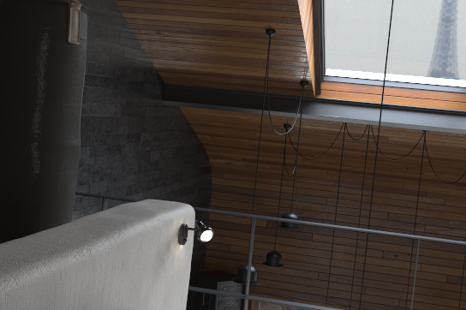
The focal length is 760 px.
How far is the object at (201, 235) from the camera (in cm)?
298.1
